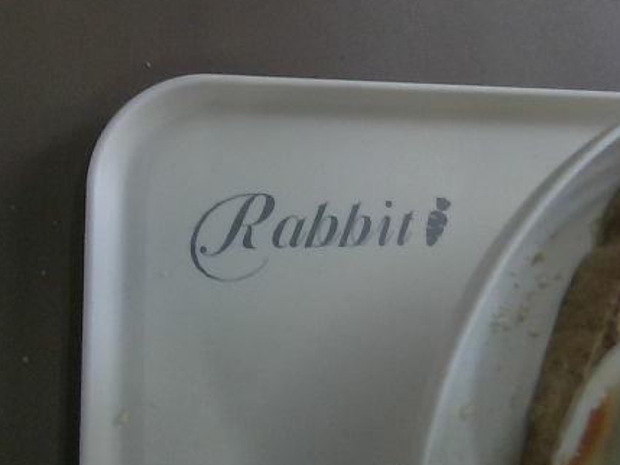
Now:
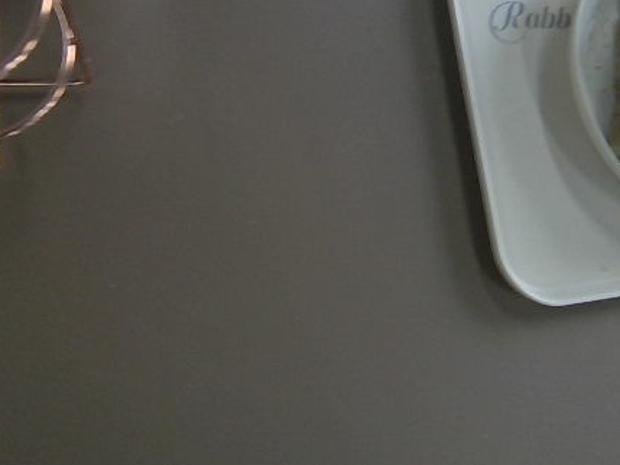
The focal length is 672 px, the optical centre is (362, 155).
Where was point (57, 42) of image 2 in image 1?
out of view
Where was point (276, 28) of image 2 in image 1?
out of view
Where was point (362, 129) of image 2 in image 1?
out of view
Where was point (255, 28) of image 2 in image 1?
out of view
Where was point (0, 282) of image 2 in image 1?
out of view
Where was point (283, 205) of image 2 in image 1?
out of view
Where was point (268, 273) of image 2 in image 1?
out of view
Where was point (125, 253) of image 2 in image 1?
out of view
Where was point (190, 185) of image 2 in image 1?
out of view
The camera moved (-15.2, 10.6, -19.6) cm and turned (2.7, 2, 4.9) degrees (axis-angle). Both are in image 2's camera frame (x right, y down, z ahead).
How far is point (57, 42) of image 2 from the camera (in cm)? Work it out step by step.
Match in image 1: out of view, so can't triangulate
Estimated depth ~ 33.0 cm
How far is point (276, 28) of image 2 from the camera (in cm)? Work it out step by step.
Match in image 1: out of view, so can't triangulate
Estimated depth ~ 36.7 cm
